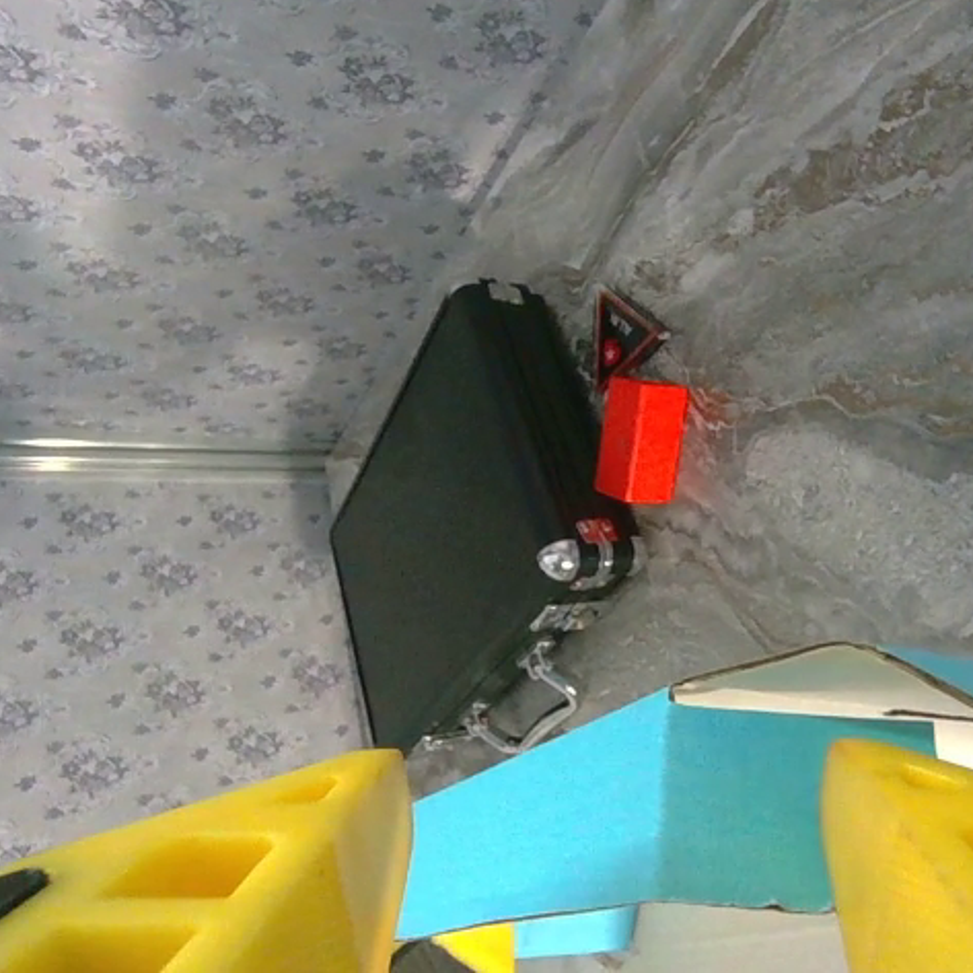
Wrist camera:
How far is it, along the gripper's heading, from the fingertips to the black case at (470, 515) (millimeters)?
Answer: 340 millimeters.
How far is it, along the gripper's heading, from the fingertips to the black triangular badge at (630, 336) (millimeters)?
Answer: 358 millimeters.
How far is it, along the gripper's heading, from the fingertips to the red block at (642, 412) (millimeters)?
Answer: 302 millimeters.
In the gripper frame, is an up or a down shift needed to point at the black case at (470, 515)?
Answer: Down.
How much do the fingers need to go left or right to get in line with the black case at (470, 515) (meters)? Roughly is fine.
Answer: Left: 0.08 meters.
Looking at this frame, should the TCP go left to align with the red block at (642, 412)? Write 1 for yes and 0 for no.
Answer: 0
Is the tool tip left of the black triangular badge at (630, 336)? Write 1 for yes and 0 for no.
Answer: 1
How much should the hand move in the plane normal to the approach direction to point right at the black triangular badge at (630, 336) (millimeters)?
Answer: Right: 13 millimeters, then down: 43 millimeters.
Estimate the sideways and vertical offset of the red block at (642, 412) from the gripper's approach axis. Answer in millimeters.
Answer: Right: 17 millimeters, then down: 67 millimeters.
